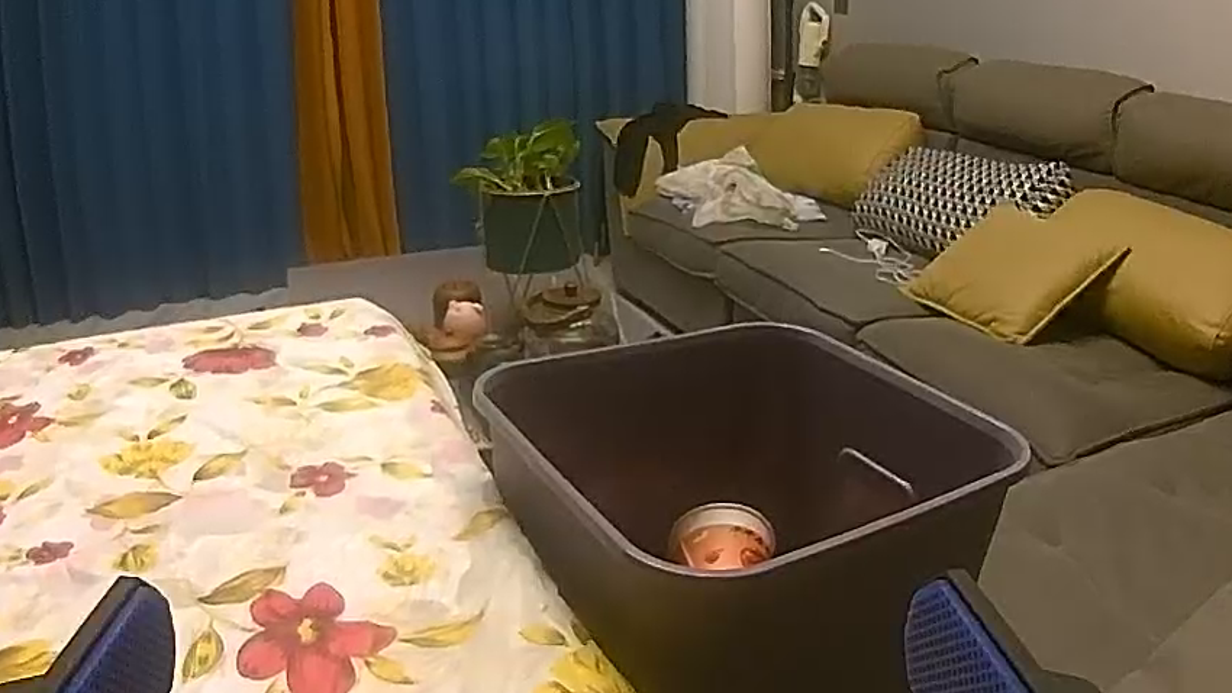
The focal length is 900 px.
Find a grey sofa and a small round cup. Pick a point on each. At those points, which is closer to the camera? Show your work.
Grey sofa: at (1196, 396), depth ≈ 132.3 cm
Small round cup: at (725, 537), depth ≈ 54.9 cm
Compare the depths: 54.9 < 132.3
Closer to the camera: small round cup
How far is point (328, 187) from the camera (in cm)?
337.2
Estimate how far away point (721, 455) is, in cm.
57.3
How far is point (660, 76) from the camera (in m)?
3.610
